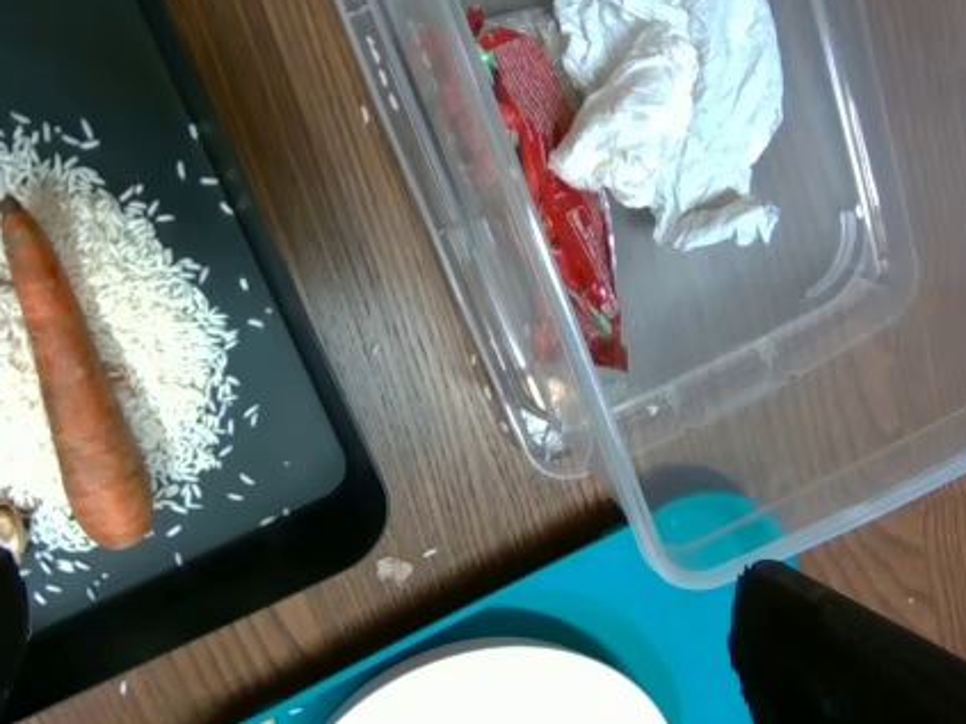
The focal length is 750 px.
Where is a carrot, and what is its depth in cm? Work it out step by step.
Position in the image: (101, 464)
Edges: (11, 196), (127, 545)
Apparent size = √((127 − 11)² + (545 − 196)²) = 368 px
Actual size ≈ 12.8 cm
Distance = focal length × actual size / apparent size = 750 × 12.8 / 368 = 26.1 cm
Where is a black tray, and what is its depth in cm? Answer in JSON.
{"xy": [21, 7], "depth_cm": 24.6}
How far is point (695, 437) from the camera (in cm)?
32.9
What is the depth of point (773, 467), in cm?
33.9
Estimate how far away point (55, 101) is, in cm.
25.3
